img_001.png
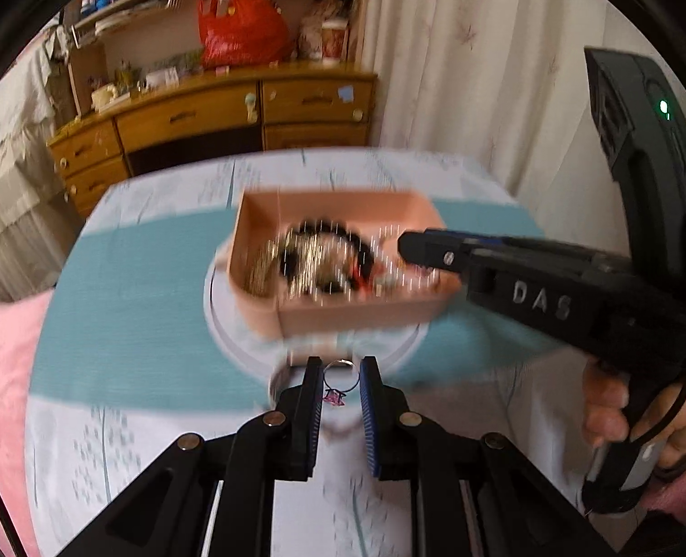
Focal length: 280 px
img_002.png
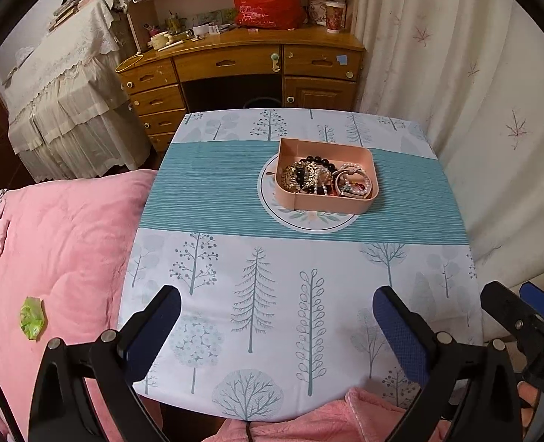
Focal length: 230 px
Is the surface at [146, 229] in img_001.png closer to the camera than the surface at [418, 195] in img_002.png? Yes
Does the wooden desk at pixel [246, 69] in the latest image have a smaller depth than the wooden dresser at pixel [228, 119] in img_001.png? No
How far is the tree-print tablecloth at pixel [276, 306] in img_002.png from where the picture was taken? 31.2cm
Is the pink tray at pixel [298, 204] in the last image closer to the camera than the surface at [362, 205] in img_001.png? No
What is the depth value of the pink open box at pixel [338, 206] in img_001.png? 26.7cm
